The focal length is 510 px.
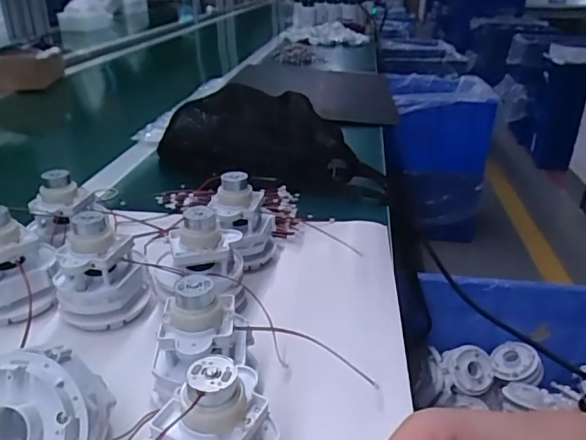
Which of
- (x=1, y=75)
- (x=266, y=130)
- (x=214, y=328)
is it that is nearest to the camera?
(x=214, y=328)

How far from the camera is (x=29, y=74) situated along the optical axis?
3.696 feet

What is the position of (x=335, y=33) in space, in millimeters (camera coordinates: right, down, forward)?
(169, -737, 2018)

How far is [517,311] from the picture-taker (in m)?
0.81

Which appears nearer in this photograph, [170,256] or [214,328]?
[214,328]

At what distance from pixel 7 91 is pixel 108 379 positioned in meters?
0.98

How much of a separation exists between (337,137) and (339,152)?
0.065ft

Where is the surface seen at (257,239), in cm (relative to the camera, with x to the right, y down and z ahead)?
(-3.2, 1.8, 46.2)

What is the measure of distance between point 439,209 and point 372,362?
67.62 inches

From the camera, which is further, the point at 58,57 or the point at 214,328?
the point at 58,57

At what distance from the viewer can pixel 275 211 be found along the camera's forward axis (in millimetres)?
559

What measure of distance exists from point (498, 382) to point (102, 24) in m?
2.28

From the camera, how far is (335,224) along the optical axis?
55.8 cm

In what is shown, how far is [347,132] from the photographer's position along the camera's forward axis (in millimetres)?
924

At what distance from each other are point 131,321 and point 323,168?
33.2cm

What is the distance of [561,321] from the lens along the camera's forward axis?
0.81m

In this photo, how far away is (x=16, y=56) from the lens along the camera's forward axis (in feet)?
3.56

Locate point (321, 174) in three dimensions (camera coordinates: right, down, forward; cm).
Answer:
(3.7, -5.8, 65.0)

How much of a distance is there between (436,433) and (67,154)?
1.34 meters

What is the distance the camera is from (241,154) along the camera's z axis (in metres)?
0.64

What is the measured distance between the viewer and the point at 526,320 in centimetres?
81.9

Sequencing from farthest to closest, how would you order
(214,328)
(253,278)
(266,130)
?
(266,130) > (253,278) > (214,328)

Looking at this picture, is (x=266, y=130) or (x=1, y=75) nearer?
(x=266, y=130)
